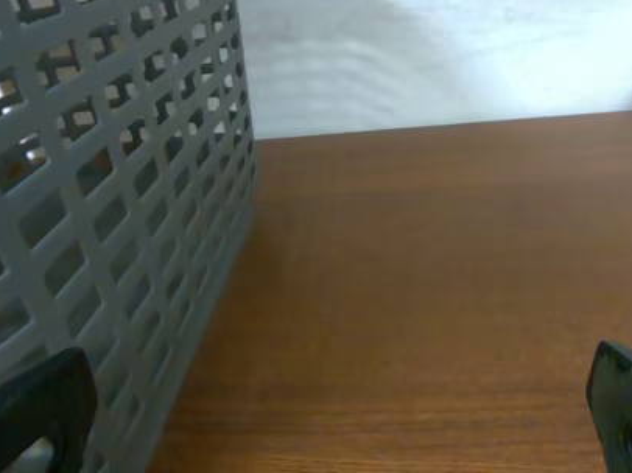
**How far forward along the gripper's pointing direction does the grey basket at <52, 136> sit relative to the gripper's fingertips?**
0.100 m

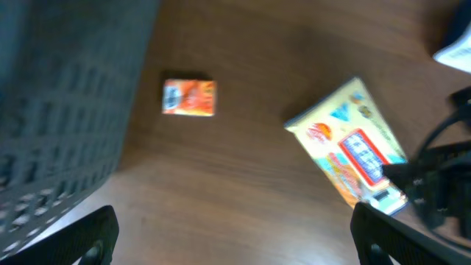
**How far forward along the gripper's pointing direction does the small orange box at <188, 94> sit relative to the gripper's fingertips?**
0.278 m

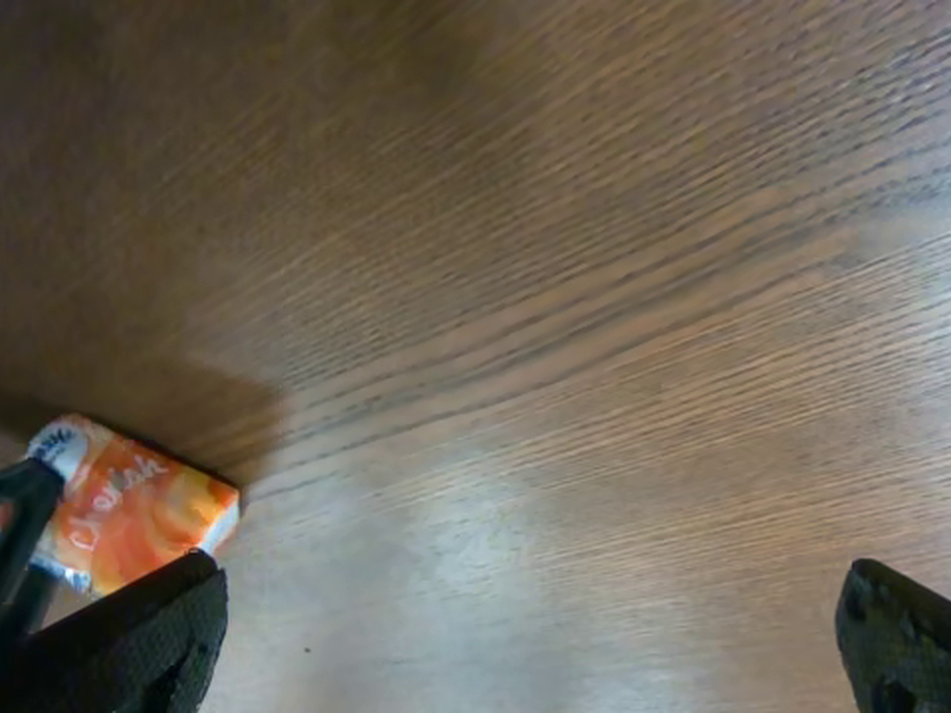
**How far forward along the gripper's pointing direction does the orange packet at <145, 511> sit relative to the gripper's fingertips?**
0.116 m

